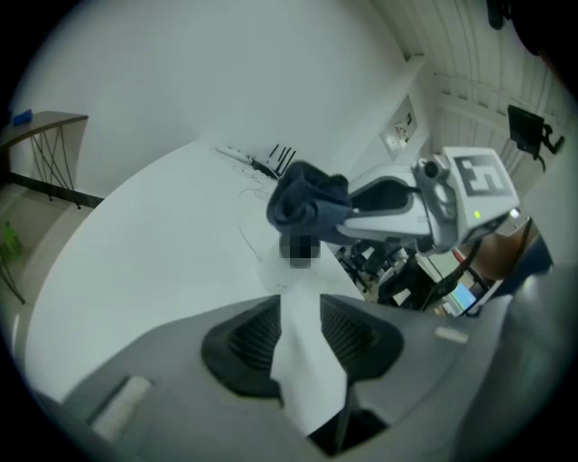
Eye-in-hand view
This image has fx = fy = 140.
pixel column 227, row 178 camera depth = 46.5 cm
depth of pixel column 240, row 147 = 84.4 cm
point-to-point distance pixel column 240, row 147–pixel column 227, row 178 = 56.0 cm
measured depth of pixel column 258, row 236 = 31.2 cm
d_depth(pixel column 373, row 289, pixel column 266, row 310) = 165.7 cm
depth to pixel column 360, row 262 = 155.9 cm
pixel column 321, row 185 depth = 11.7 cm
